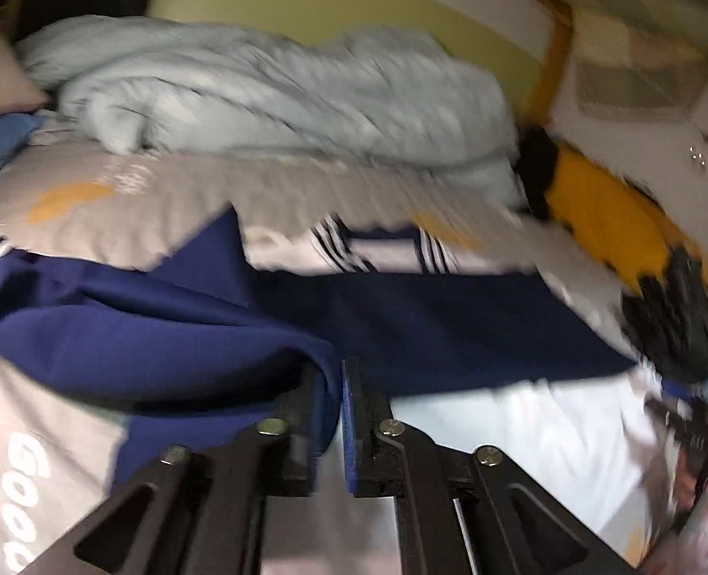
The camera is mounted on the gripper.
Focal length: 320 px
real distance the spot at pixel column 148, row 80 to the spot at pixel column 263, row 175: 294mm
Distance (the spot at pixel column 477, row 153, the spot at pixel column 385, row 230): 399mm
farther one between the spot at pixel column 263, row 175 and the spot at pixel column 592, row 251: the spot at pixel column 592, row 251
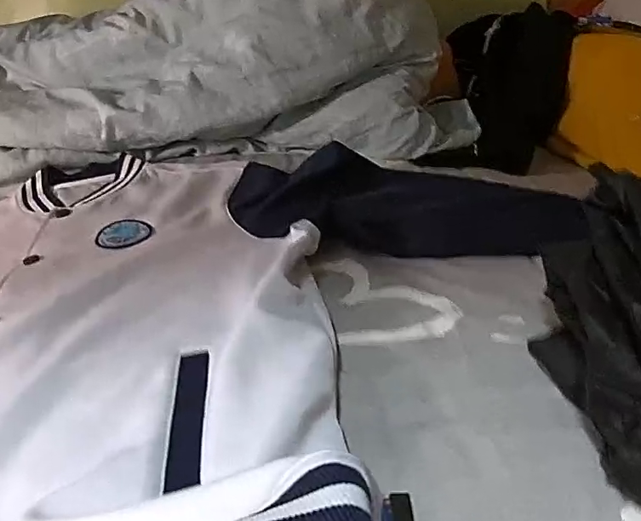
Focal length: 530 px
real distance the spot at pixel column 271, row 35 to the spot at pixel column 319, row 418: 554mm
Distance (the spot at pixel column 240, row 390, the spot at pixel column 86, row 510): 96mm
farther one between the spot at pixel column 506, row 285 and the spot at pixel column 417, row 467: the spot at pixel column 506, row 285
